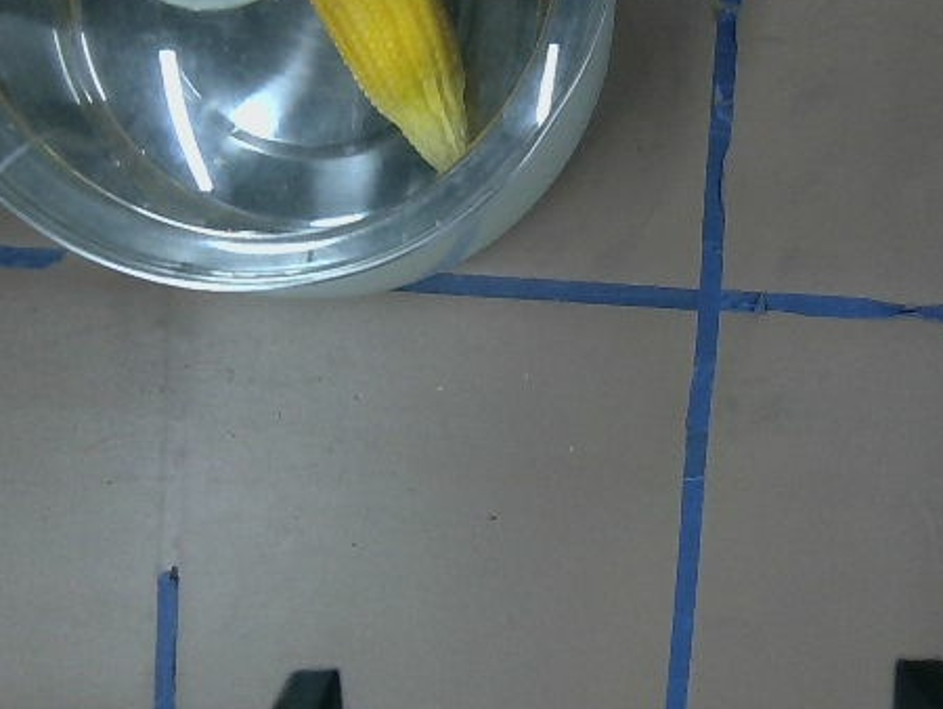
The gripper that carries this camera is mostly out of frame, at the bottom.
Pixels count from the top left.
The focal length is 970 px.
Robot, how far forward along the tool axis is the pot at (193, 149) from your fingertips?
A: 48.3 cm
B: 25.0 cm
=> B
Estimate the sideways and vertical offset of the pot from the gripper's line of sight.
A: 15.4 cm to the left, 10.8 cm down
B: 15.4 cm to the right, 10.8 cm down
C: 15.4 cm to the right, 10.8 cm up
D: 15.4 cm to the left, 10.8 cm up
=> D
